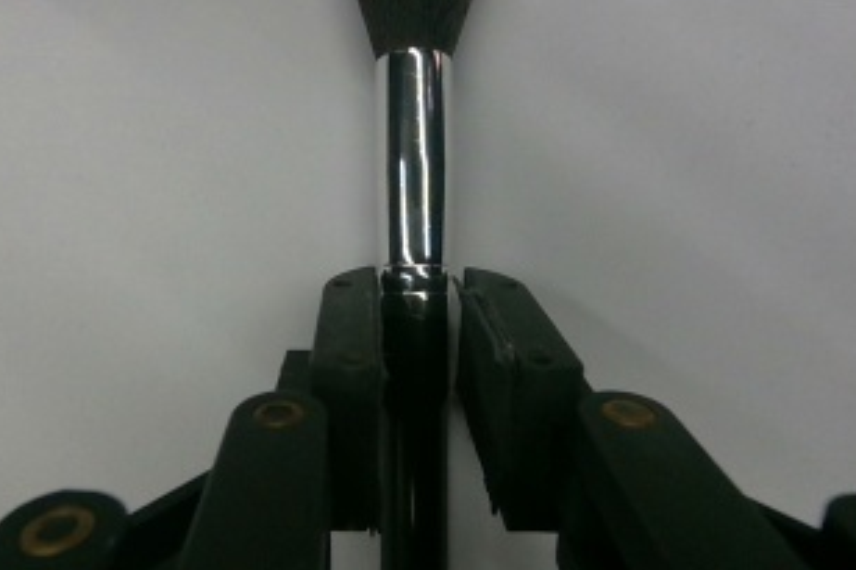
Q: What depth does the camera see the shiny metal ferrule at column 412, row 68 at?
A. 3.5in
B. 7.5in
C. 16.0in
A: A
